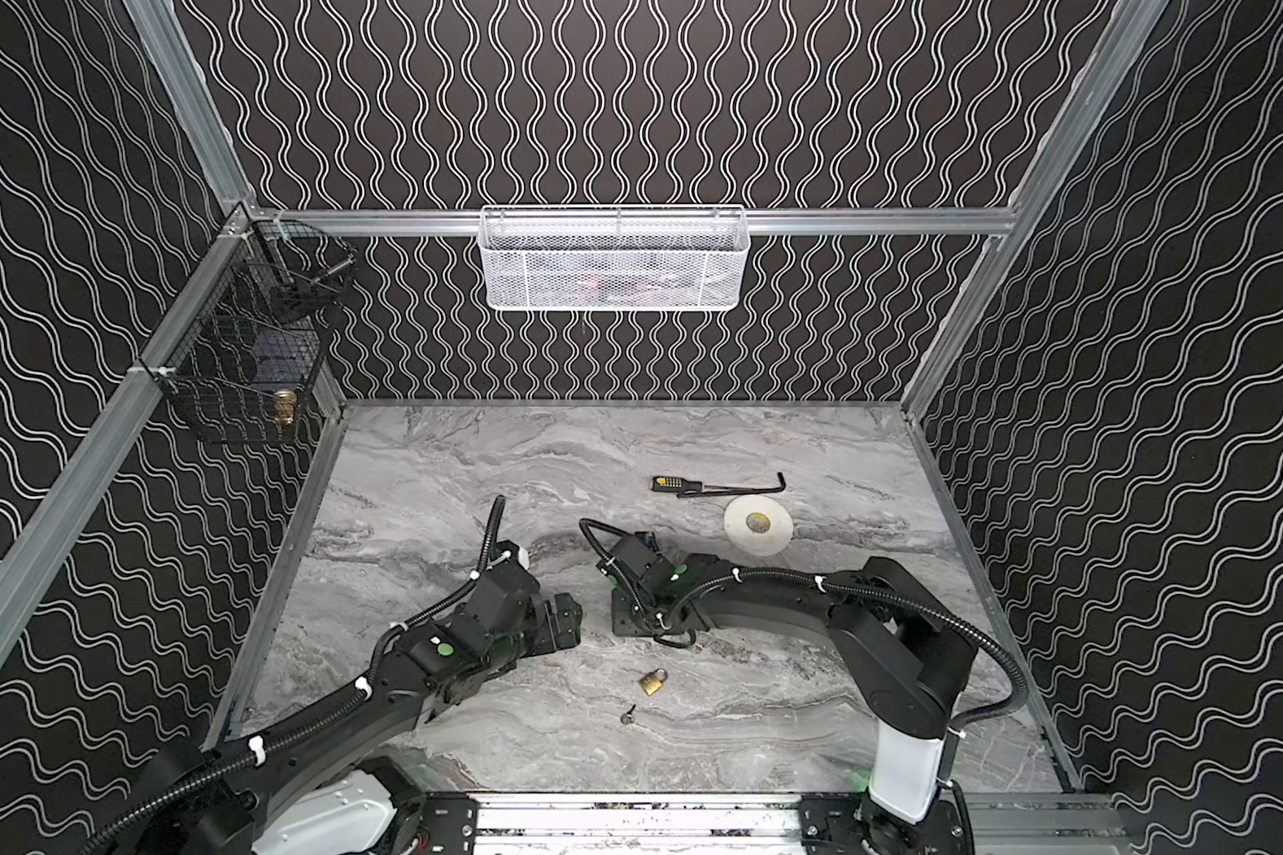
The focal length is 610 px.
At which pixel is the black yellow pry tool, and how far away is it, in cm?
(680, 486), 106.9 cm
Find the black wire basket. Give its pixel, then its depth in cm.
(243, 356), 95.6 cm
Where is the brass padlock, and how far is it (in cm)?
(652, 682), 86.6 cm
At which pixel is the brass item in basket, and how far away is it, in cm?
(285, 399), 82.0 cm
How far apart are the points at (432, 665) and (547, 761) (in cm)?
31.7
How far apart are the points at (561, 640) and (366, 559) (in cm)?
42.1
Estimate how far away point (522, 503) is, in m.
1.072
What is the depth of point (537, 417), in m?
1.195
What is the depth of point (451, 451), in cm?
114.5
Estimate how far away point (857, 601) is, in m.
0.527
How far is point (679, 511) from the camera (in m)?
1.064
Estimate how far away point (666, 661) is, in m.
0.898
